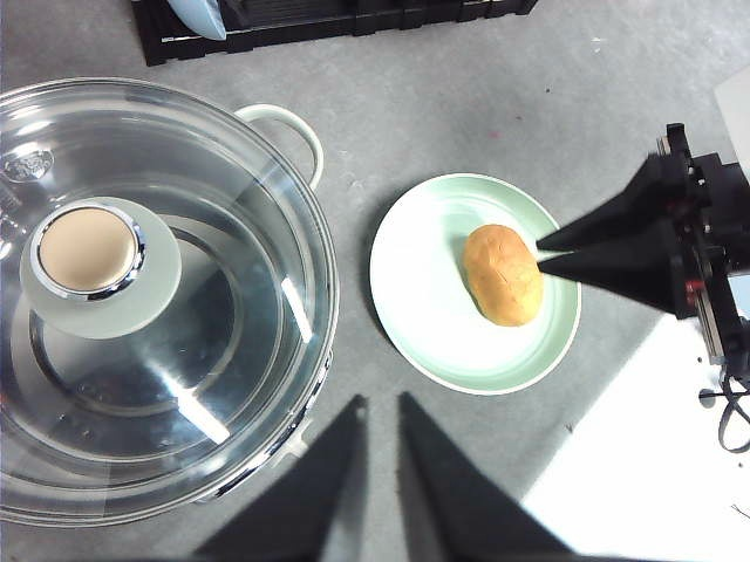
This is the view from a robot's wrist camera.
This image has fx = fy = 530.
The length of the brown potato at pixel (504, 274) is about 0.093 meters.
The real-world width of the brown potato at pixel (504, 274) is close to 0.061 meters.
